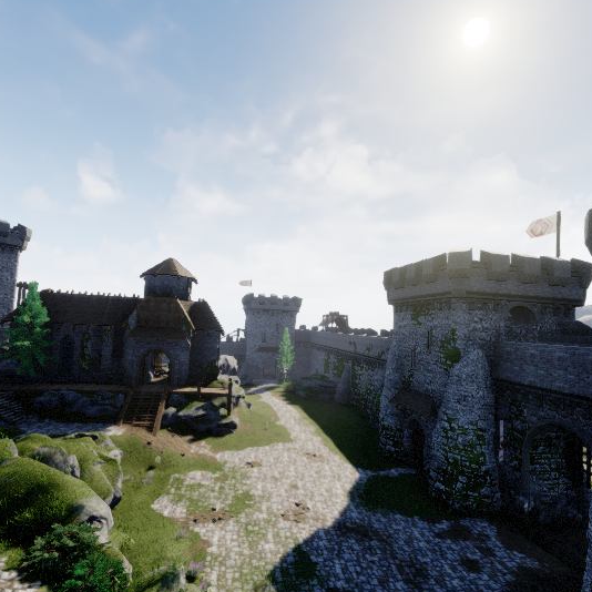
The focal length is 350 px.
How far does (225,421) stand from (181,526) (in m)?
14.6

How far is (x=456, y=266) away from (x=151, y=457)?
25779 millimetres

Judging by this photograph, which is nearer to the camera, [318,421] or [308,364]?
[318,421]

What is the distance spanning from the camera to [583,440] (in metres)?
19.1

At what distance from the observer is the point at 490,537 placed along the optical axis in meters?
20.0

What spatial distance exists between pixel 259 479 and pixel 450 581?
12.8 metres

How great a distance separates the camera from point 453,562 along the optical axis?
57.3 feet

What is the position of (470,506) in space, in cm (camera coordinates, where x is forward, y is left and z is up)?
(2273, -1122, -1361)

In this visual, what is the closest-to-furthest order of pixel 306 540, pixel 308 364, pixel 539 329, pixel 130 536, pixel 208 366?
pixel 130 536 < pixel 306 540 < pixel 539 329 < pixel 208 366 < pixel 308 364

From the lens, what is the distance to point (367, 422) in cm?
4306

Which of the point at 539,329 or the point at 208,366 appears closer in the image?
the point at 539,329

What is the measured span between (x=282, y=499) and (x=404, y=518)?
7.48 metres

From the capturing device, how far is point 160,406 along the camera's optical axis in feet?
102

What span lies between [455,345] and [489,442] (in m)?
6.72

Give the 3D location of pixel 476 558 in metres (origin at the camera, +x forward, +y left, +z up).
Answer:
(17.93, -9.17, -13.44)

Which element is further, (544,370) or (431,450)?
(431,450)

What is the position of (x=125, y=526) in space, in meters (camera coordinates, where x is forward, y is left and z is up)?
(17.93, 8.88, -12.04)

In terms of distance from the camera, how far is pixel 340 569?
15870 mm

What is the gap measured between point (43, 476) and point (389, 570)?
637 inches

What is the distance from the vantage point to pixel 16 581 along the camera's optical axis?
1066 cm

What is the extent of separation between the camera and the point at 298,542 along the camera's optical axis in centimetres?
1758

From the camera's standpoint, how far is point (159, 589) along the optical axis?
10.8 metres

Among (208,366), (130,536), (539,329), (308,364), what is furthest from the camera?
(308,364)
